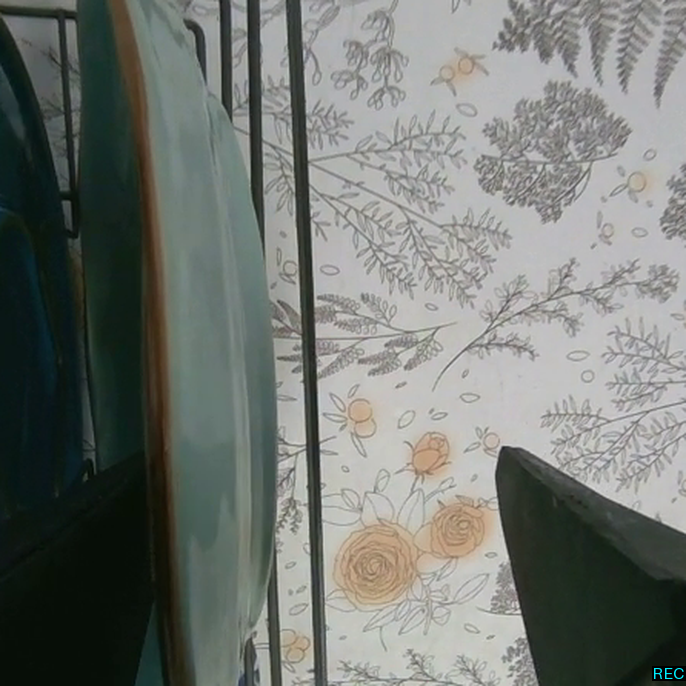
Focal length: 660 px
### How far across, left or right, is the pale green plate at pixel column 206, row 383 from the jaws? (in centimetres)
Left by 1.9 cm

